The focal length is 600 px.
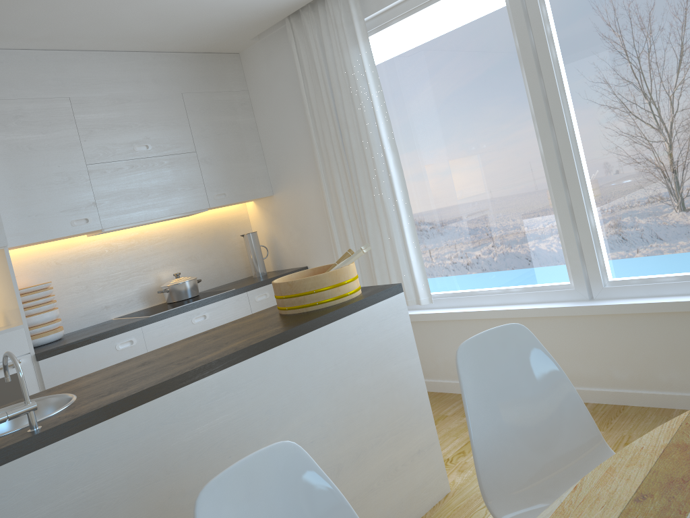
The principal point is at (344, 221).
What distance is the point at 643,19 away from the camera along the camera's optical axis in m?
2.78

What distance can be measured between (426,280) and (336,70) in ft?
4.88

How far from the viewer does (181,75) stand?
4.32 metres

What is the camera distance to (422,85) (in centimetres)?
370

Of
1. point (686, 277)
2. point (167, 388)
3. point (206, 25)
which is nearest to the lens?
point (167, 388)

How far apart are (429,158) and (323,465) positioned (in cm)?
213

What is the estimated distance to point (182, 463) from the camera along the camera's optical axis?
1805 mm

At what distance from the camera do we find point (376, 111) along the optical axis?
3778 mm

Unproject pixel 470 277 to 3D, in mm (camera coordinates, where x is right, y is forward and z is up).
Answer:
(782, 3709, -349)

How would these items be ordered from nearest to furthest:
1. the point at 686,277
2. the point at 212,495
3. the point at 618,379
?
the point at 212,495 < the point at 686,277 < the point at 618,379

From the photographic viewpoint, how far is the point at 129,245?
426cm

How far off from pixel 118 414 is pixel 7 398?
1831mm

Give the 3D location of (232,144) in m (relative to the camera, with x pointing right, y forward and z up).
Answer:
(-0.86, 4.54, 0.58)

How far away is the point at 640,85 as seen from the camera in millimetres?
2842

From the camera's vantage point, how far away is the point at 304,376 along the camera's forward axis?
2.17 meters

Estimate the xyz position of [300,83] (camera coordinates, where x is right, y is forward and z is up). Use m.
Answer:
(-0.32, 4.19, 0.97)

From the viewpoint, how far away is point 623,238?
3.03m

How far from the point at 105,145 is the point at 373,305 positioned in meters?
2.32

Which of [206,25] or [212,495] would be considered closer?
[212,495]

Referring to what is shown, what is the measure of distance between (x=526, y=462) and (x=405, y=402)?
0.95m

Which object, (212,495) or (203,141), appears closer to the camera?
(212,495)

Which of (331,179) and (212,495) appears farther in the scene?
(331,179)

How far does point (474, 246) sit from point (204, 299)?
1791 mm
